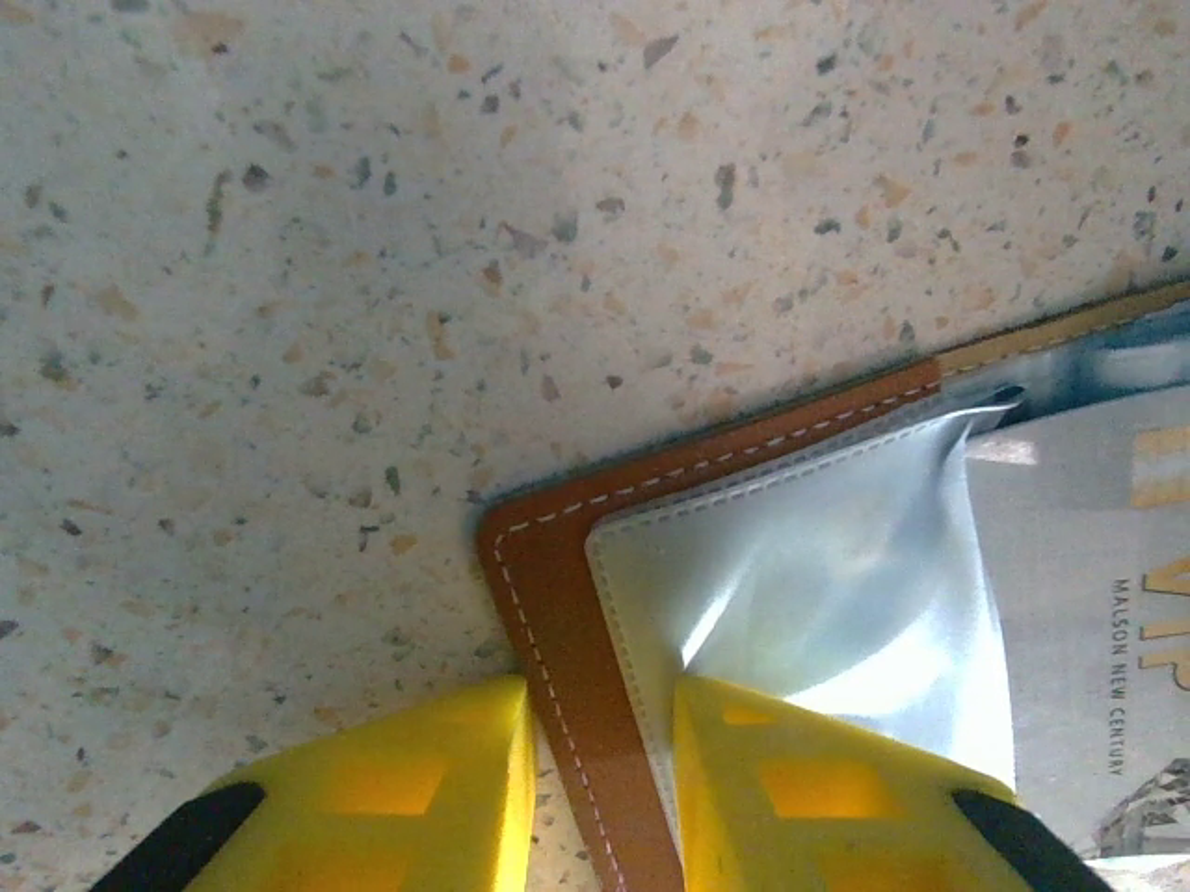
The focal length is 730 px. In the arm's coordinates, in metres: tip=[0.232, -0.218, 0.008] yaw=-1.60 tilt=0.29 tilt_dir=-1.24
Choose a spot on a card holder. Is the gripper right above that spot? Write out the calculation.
Card holder: at (560, 612)
Going straight down, the gripper lands at: (604, 710)
Offset right in the image ≈ -0.005 m
Offset up in the image ≈ 0.017 m
Image right, in the arm's axes = (cos(yaw), sin(yaw)) = (cos(-1.60), sin(-1.60)) = (-0.029, -1.000)
Image up, in the arm's axes = (-sin(yaw), cos(yaw)) = (1.000, -0.029)
Move = offset right · image right + offset up · image up = -0.005 · (-0.029, -1.000) + 0.017 · (1.000, -0.029) = (0.017, 0.005) m
Target = tip + move = (0.232, -0.218) + (0.017, 0.005) = (0.249, -0.213) m
Distance to move = √(0.017² + 0.005²) = 0.018 m
Lined up (within 0.02 m)? 0.018 < 0.02, so yes
